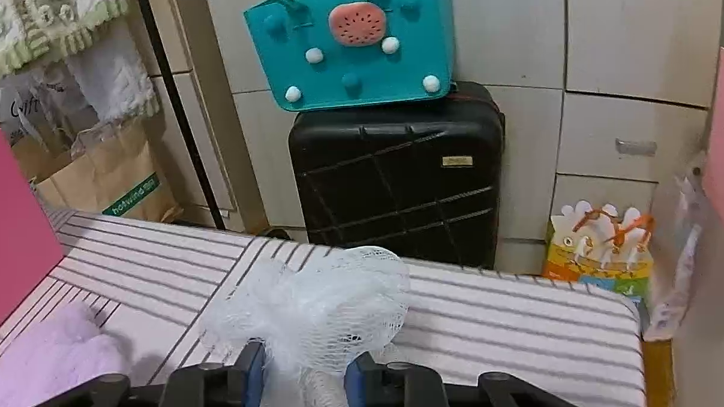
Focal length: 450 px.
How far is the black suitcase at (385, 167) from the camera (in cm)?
74.3
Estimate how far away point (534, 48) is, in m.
0.68
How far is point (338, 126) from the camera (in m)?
0.70
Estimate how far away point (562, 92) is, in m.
0.72
